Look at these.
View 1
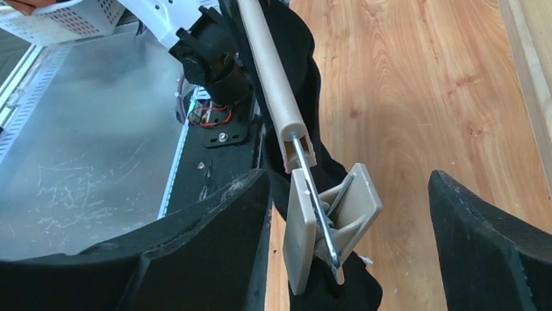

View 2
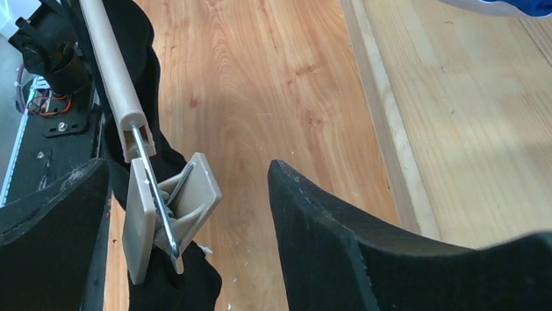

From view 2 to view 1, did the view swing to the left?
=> yes
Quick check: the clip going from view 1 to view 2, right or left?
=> left
